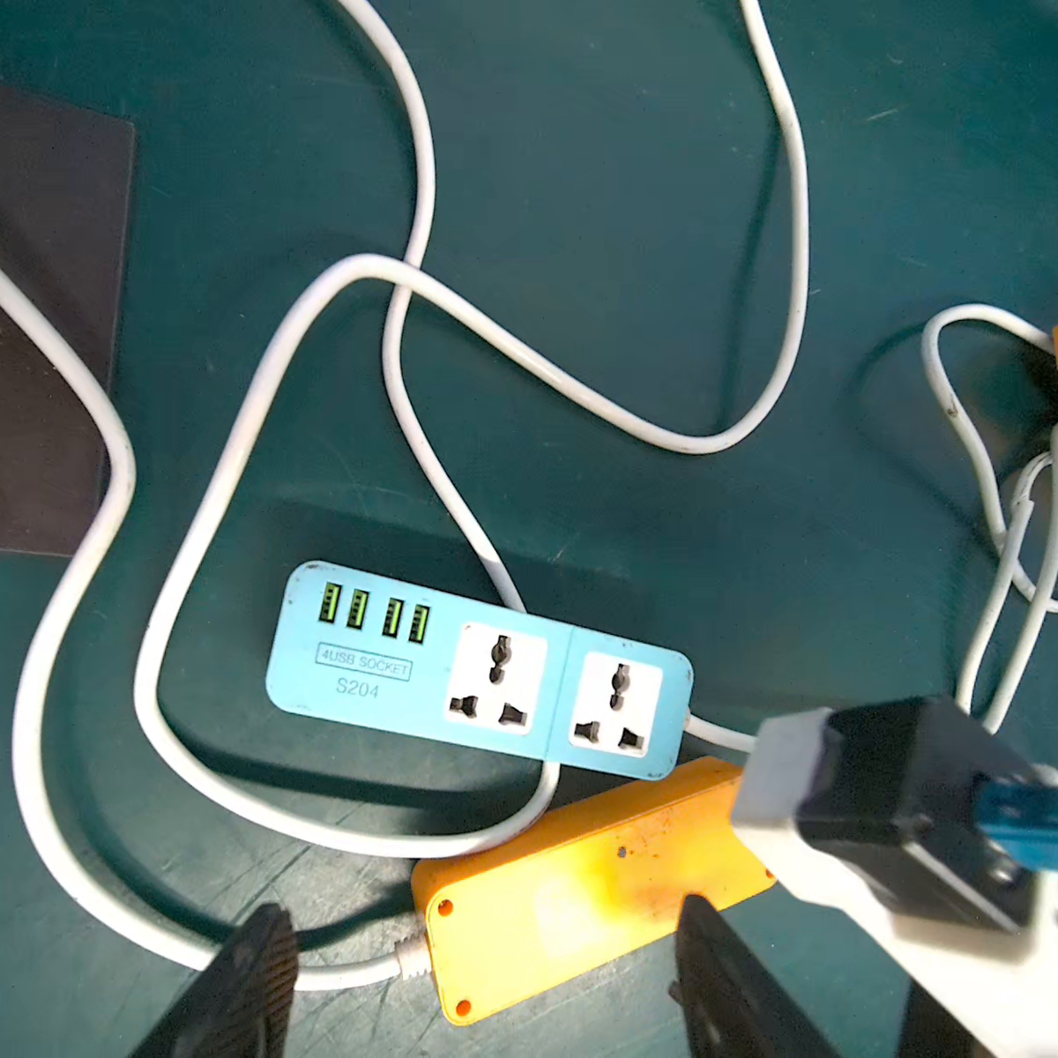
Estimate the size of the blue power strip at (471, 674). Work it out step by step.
Real size ≈ 15.0 cm
Edges: (277, 630), (683, 724)
Apparent size = sqrt((683 - 277)^2 + (724 - 630)^2) = 417 px
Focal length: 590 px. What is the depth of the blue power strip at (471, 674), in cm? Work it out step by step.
Depth = focal length * real size / apparent size = 590 * 15.0 / 417 = 21.2 cm
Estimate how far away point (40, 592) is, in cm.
19.9
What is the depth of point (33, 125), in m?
0.197
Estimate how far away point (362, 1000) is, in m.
0.233
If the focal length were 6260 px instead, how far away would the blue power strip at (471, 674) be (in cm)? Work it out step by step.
Depth = focal length * real size / apparent size = 6260 * 15.0 / 417 = 225.2 cm
